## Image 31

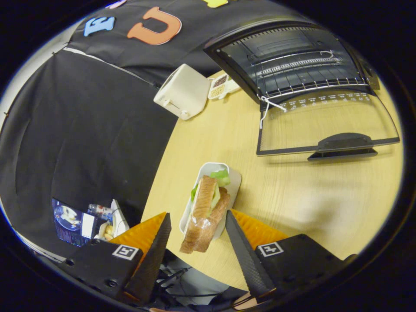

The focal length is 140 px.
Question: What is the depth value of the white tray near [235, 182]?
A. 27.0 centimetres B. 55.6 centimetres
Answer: A.

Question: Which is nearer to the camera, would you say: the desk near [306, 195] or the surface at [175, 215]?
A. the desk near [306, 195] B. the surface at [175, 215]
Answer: A.

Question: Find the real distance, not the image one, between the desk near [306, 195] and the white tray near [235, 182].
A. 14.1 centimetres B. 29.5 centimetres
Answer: A.

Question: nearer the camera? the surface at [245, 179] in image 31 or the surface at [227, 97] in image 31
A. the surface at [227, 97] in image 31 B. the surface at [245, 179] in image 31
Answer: B.

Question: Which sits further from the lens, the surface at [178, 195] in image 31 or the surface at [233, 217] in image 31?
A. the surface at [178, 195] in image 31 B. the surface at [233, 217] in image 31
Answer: A.

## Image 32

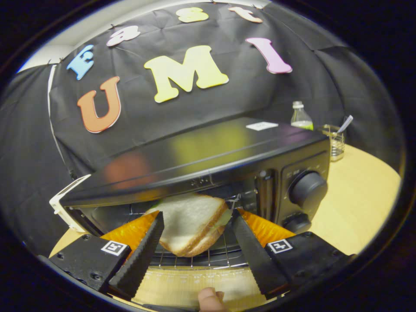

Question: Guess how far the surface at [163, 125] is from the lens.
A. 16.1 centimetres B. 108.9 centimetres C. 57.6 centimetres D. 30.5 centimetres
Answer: C.

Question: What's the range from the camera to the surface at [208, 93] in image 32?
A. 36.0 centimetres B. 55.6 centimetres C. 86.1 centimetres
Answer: B.

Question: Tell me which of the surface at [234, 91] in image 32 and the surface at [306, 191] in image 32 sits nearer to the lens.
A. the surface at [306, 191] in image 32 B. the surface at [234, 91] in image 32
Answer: A.

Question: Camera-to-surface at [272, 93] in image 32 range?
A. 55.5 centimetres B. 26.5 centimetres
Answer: A.

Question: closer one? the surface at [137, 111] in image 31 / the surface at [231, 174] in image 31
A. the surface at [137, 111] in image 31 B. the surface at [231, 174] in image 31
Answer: B.

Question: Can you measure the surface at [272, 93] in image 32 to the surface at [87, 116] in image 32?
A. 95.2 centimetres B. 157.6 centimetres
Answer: A.

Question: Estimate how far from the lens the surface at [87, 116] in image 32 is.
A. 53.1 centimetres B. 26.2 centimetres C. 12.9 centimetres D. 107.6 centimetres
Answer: A.

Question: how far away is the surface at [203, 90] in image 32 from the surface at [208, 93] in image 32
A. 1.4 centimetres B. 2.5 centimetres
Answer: B.

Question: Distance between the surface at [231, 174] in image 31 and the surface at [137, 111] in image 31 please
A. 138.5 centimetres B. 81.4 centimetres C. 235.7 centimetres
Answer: B.

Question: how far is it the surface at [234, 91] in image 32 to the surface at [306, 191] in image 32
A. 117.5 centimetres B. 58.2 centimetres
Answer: B.

